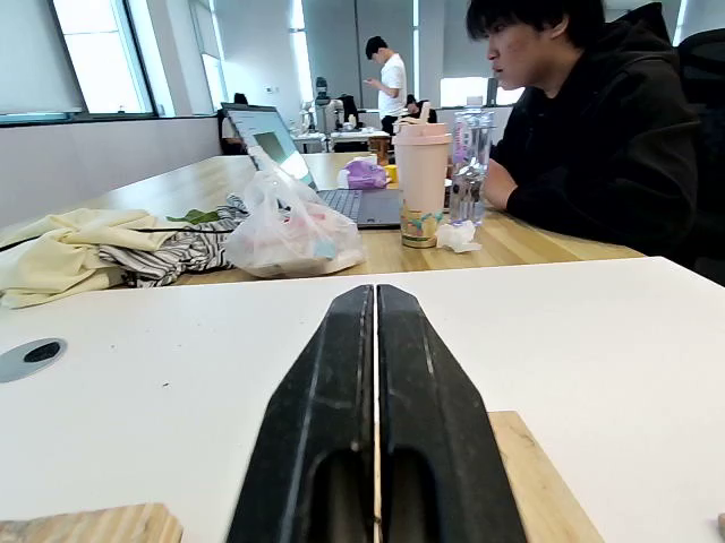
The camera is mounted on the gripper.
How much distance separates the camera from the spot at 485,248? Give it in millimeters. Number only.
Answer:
535
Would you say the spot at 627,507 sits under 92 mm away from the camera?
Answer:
No.
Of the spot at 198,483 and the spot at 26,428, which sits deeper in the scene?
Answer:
spot at 26,428
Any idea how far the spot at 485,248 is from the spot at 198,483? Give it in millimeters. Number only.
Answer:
472
